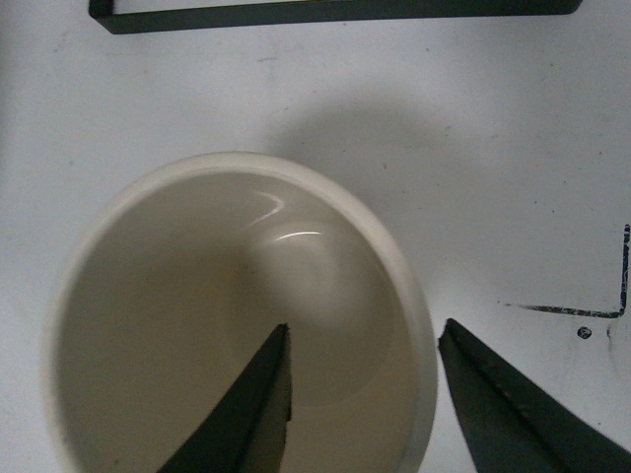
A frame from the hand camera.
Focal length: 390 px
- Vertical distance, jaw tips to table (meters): 0.07
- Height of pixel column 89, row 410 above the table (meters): 0.08
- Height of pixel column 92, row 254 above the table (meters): 0.08
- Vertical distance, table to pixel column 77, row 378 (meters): 0.08
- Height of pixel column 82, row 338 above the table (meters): 0.08
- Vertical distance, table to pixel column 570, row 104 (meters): 0.00
